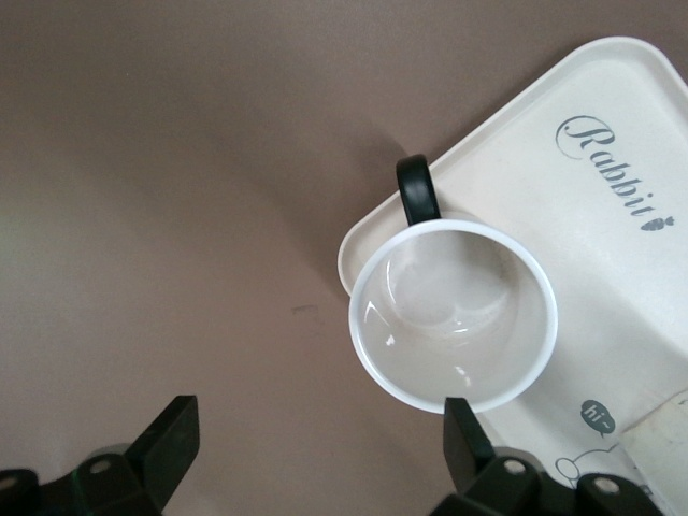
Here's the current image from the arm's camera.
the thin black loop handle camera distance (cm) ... 20
